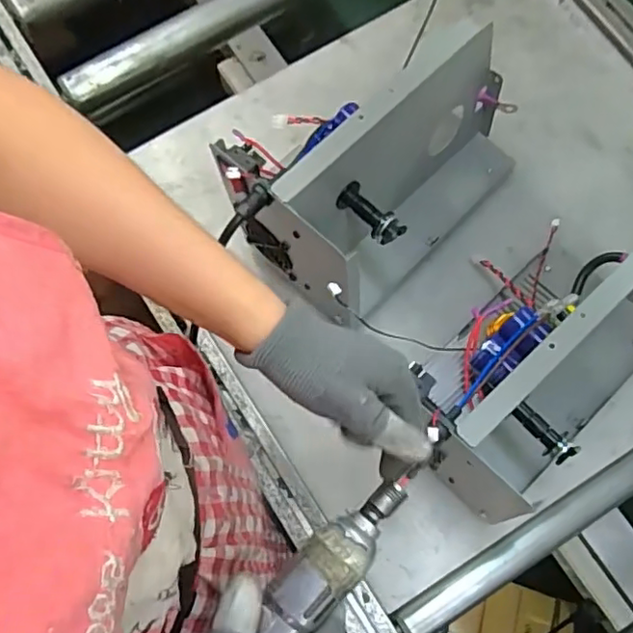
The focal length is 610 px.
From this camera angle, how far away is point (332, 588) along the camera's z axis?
1.132 ft

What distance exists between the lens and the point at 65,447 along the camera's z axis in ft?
0.764

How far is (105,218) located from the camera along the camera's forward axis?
36.7 cm

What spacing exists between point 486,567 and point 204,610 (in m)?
0.308

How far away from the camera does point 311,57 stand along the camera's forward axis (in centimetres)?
80.0

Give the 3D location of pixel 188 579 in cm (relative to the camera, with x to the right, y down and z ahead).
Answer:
(-8.2, 17.1, 37.5)

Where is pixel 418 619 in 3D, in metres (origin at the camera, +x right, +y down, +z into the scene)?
(0.101, 0.302, 0.552)

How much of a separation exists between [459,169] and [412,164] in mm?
78

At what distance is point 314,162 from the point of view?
519mm

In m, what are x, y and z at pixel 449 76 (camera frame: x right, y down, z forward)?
(0.122, -0.207, 0.583)

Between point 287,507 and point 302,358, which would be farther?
point 287,507

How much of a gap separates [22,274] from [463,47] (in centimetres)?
45.2

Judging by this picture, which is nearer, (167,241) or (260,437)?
(167,241)

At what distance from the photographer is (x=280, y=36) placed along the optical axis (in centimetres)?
107.5

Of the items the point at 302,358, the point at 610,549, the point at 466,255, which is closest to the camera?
the point at 302,358

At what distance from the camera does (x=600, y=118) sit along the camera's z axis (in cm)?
74.3

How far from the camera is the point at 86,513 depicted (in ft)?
0.751

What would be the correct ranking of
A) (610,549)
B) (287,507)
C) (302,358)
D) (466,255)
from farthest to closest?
(610,549), (466,255), (287,507), (302,358)

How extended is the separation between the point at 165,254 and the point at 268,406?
29.6cm

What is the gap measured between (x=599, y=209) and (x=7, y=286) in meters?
0.640

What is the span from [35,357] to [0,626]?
9.2 centimetres

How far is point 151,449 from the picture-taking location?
265mm
